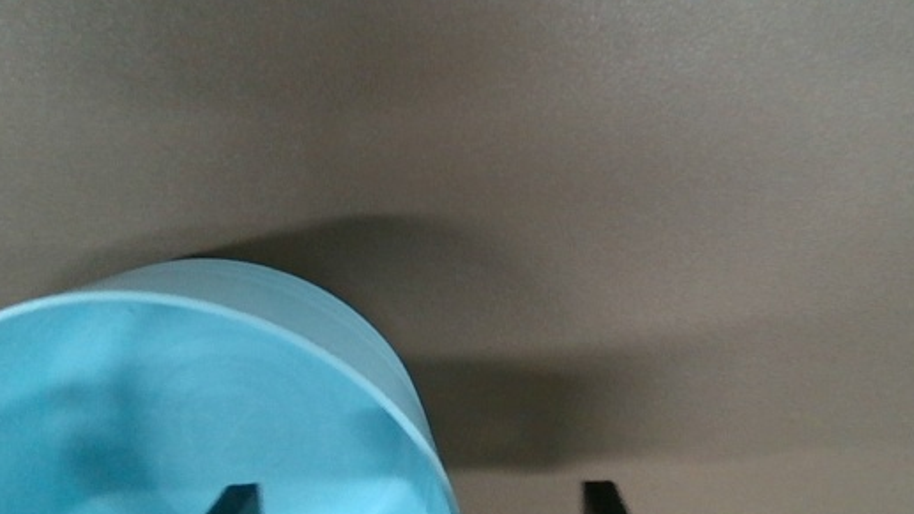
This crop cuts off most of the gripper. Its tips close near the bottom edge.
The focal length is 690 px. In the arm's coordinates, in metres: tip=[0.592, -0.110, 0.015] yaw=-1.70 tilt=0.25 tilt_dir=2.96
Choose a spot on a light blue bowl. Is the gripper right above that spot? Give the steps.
Light blue bowl: at (76, 426)
Going straight down, the gripper lands at: (424, 490)
Gap right in the image ≈ -0.091 m
Gap up in the image ≈ 0.010 m
Image right, in the arm's axes = (cos(yaw), sin(yaw)) = (cos(-1.70), sin(-1.70)) = (-0.129, -0.992)
Image up, in the arm's axes = (-sin(yaw), cos(yaw)) = (0.992, -0.129)
Move = gap right × image right + gap up × image up = -0.091 × (-0.129, -0.992) + 0.010 × (0.992, -0.129) = (0.022, 0.089) m
Goal = tip + move = (0.592, -0.110) + (0.022, 0.089) = (0.614, -0.021) m
Length of the move = √(0.022² + 0.089²) = 0.092 m
Lined up (within 0.02 m)? 0.092 ≥ 0.02, so no
